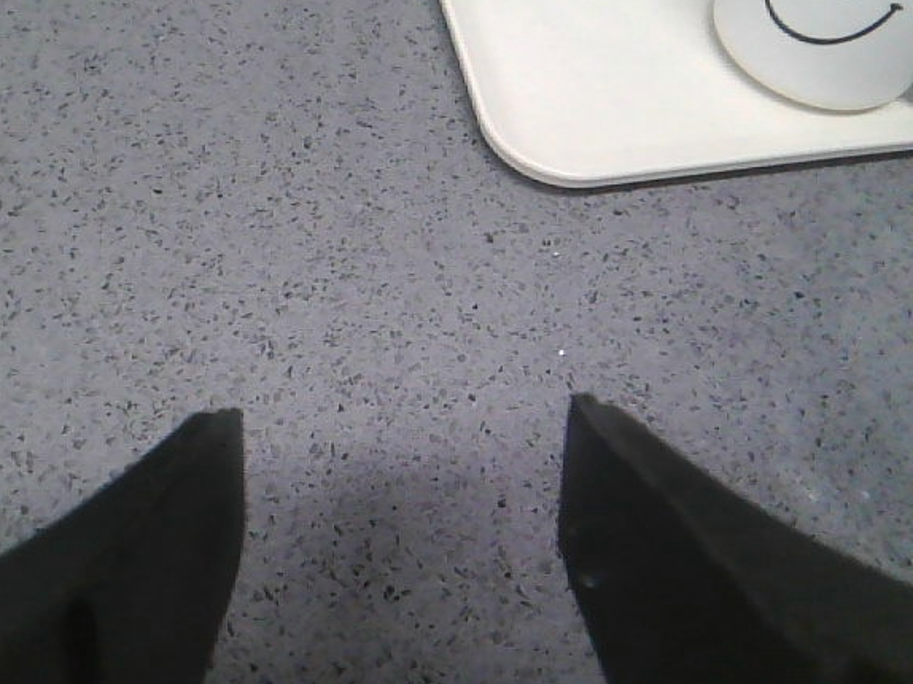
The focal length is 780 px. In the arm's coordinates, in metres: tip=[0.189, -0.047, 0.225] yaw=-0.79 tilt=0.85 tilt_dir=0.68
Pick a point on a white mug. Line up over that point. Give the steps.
White mug: pixel (811, 2)
Spot straight below the gripper: (339, 591)
Error right in the picture: about 0.152 m
Error up in the picture: about 0.197 m
Picture right, in the arm's axes = (cos(yaw), sin(yaw)) = (cos(-0.79), sin(-0.79)) = (0.704, -0.710)
Picture up, in the arm's axes = (-sin(yaw), cos(yaw)) = (0.710, 0.704)
Move = error right * picture right + error up * picture up = 0.152 * (0.704, -0.710) + 0.197 * (0.710, 0.704) = (0.247, 0.031) m
Goal = tip + move = (0.189, -0.047) + (0.247, 0.031) = (0.436, -0.016) m
Distance to move = sqrt(0.247^2 + 0.031^2) = 0.249 m
Lined up to begin with (within 0.02 m)? 0.249 >= 0.02, so no
